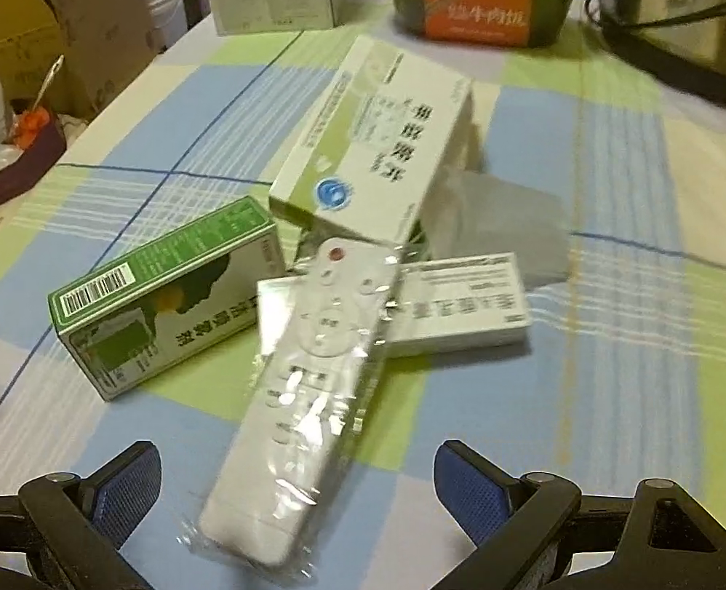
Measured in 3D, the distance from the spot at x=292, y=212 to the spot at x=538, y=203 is 135 millimeters.
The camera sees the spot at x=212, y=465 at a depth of 230 millimeters.
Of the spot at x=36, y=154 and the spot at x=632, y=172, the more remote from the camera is the spot at x=36, y=154.
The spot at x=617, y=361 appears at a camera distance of 256 millimeters.
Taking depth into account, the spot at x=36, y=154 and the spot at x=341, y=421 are 946 millimeters apart.
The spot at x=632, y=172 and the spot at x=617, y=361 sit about 170 millimeters from each other.
